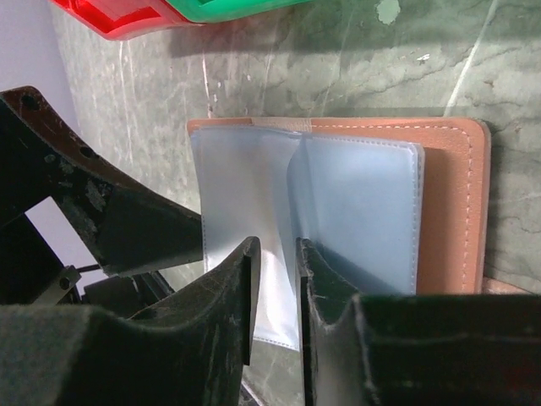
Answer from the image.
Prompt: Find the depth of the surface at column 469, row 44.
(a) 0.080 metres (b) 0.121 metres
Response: a

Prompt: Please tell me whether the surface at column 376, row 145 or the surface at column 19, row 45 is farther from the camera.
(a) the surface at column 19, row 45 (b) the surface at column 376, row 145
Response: a

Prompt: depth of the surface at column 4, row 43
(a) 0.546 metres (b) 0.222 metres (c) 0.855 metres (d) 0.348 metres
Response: a

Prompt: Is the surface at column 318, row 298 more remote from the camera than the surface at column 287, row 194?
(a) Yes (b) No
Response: b

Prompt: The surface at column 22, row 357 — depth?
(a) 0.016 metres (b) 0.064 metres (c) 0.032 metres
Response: c

